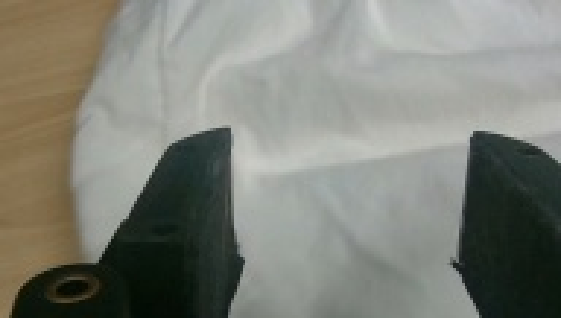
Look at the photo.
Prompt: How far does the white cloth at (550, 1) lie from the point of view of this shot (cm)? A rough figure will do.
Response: I'd say 30 cm.

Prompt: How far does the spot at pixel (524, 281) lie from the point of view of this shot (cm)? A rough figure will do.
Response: I'd say 8 cm.

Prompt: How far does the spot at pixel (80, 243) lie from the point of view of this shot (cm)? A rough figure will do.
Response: I'd say 21 cm.

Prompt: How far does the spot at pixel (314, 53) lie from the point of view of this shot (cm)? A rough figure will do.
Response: I'd say 27 cm.

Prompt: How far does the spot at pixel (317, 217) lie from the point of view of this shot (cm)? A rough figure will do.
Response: I'd say 22 cm.

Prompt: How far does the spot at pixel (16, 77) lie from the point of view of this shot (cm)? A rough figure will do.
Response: I'd say 27 cm.

